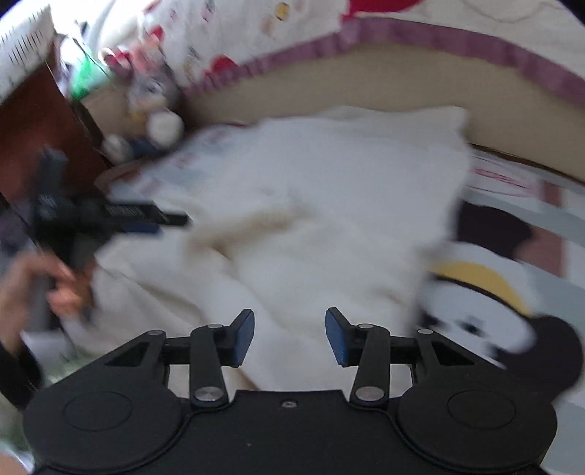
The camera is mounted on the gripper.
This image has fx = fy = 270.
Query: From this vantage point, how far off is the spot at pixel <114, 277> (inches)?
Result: 15.8 in.
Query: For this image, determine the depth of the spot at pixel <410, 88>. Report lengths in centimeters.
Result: 38.9 cm.
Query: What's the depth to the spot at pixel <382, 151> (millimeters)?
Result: 449 mm.
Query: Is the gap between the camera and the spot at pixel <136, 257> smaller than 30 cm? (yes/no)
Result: No.
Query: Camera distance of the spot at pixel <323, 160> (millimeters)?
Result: 485 mm.
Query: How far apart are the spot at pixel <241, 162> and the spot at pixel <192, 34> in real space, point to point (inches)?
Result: 17.9 in.
